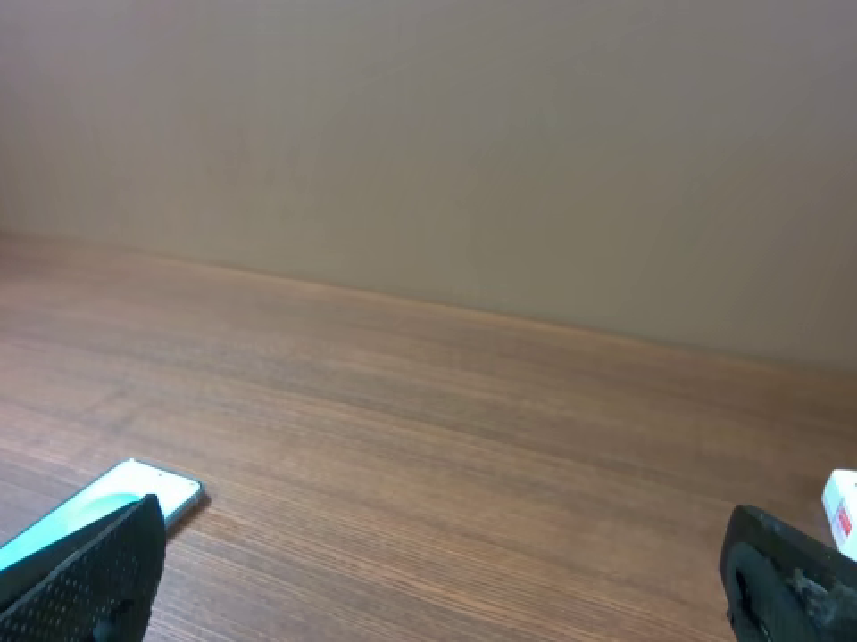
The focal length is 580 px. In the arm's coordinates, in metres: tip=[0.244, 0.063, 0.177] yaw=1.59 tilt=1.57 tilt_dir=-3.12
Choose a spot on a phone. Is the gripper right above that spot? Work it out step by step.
Phone: at (134, 478)
Where the gripper would land: below the image
Offset right in the image ≈ -0.191 m
Offset up in the image ≈ 0.221 m
Image right, in the arm's axes = (cos(yaw), sin(yaw)) = (cos(1.59), sin(1.59)) = (-0.019, 1.000)
Image up, in the arm's axes = (-sin(yaw), cos(yaw)) = (-1.000, -0.019)
Move = offset right × image right + offset up × image up = -0.191 × (-0.019, 1.000) + 0.221 × (-1.000, -0.019) = (-0.217, -0.195) m
New position = tip + move = (0.244, 0.063) + (-0.217, -0.195) = (0.027, -0.132) m
Length of the move = √((-0.217)² + (-0.195)²) = 0.292 m
Lined up (within 0.02 m)? 0.292 ≥ 0.02, so no
